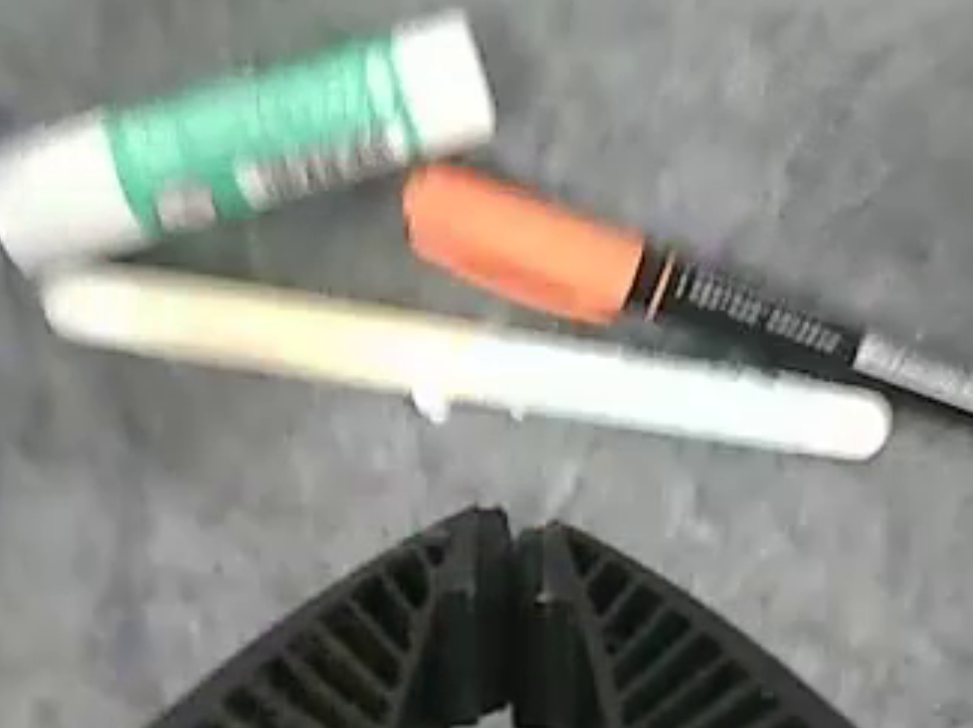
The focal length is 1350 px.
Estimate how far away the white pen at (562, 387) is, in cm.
23.2
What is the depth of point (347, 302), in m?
0.237
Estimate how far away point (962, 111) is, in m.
0.238
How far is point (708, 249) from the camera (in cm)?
23.7
